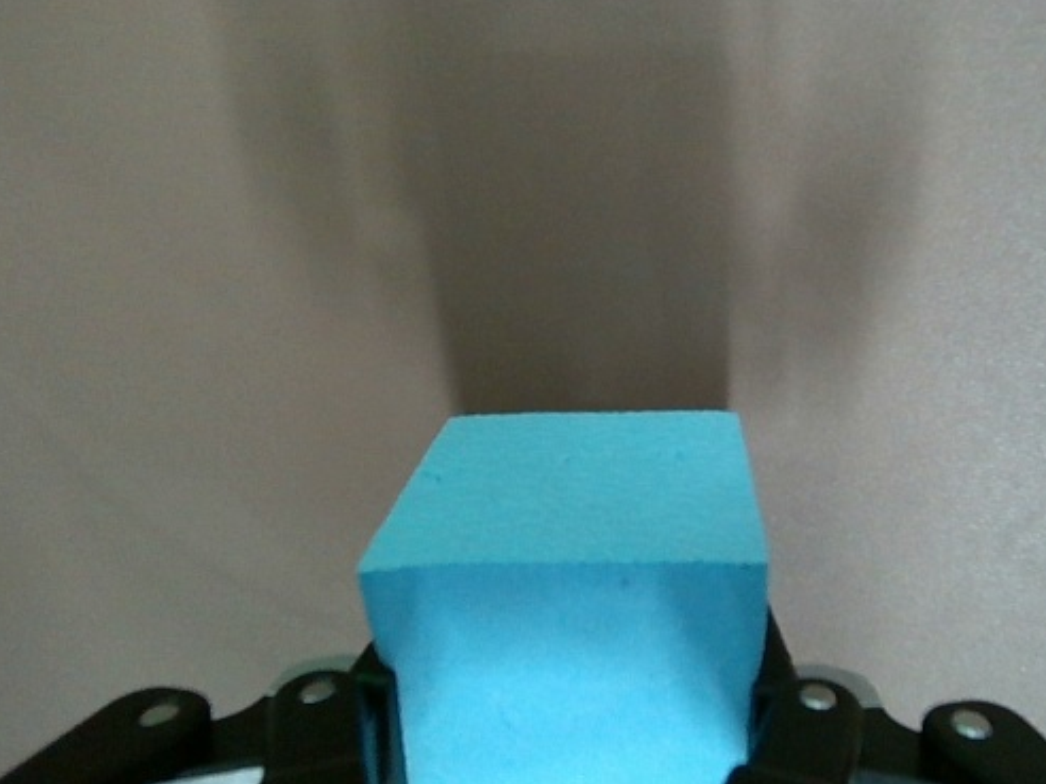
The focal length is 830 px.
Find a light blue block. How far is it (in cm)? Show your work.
Location: (566, 564)
Edge pixels: (370, 623), (764, 623)
Size in pixels = 764 - 370 = 394 px
Physical size ~ 5.6 cm
Distance from the camera = focal length * physical size / size in pixels = 830 * 5.6 / 394 = 11.8 cm
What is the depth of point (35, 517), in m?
0.251
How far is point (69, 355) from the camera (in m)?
0.225
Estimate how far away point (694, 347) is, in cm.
18.0
